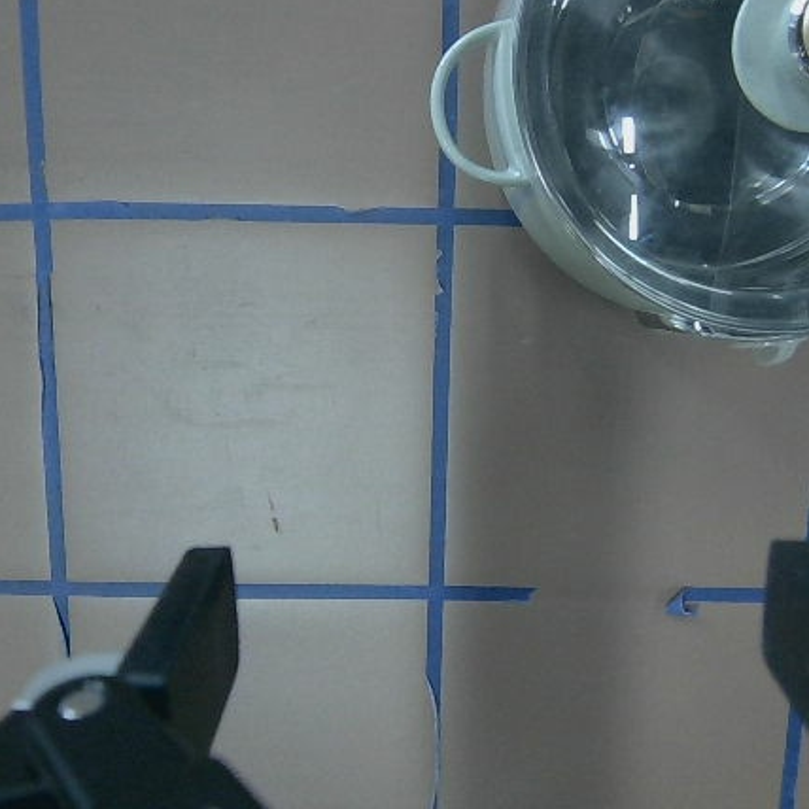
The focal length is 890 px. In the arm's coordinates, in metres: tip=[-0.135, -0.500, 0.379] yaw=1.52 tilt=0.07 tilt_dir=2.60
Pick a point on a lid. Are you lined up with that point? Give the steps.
Lid: pixel (770, 95)
Going straight down, the gripper lands at: (448, 327)
Offset right in the image ≈ 0.124 m
Offset up in the image ≈ 0.109 m
Image right, in the arm's axes = (cos(yaw), sin(yaw)) = (cos(1.52), sin(1.52)) = (0.051, 0.999)
Image up, in the arm's axes = (-sin(yaw), cos(yaw)) = (-0.999, 0.051)
Move = offset right × image right + offset up × image up = 0.124 × (0.051, 0.999) + 0.109 × (-0.999, 0.051) = (-0.103, 0.129) m
Target = tip + move = (-0.135, -0.500) + (-0.103, 0.129) = (-0.238, -0.371) m
Length of the move = √((-0.103)² + 0.129²) = 0.165 m
Lined up (within 0.02 m)? 0.165 ≥ 0.02, so no
